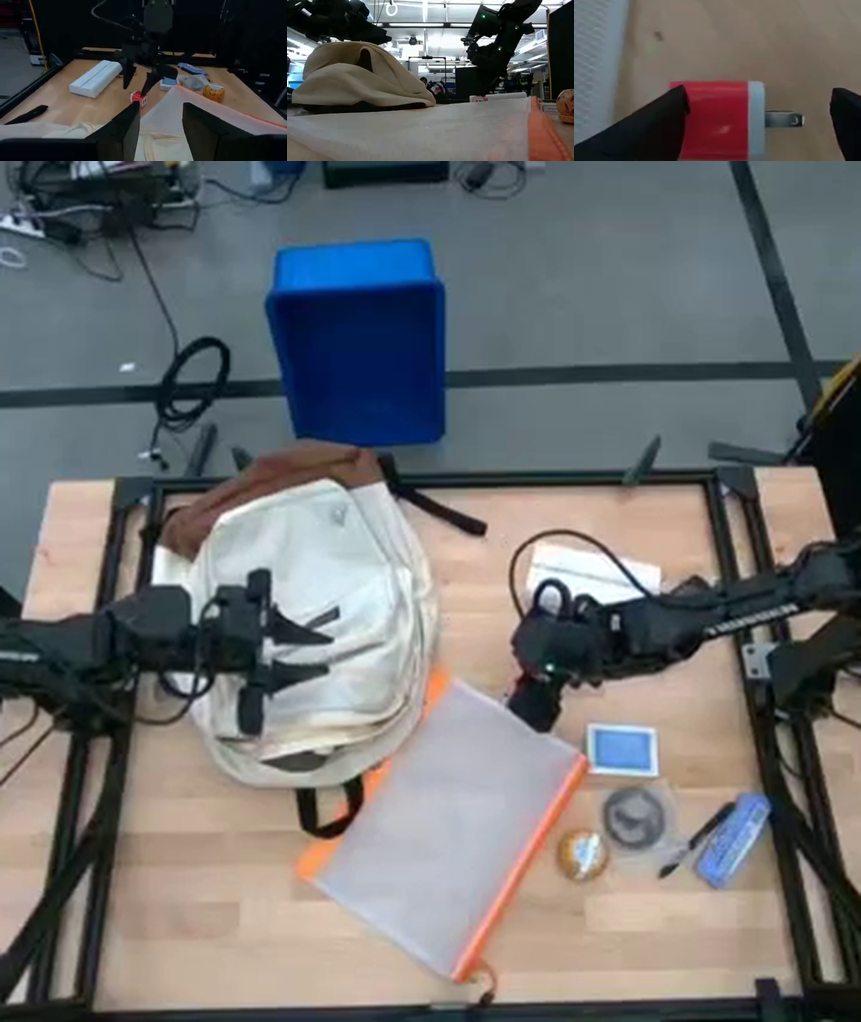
Give me the side offset to the small red plug adapter seen at [715, 120], measured from the fingertips. I need it in centimetres.
1.6 left
What's the gripper-frame vertical offset between the gripper's line and the small red plug adapter seen at [715, 120]? I need it in centimetres.
0.9 down
how far away is the small red plug adapter seen at [715, 120] from the camera in this shot
I need it in centimetres. Digits only.
11.1
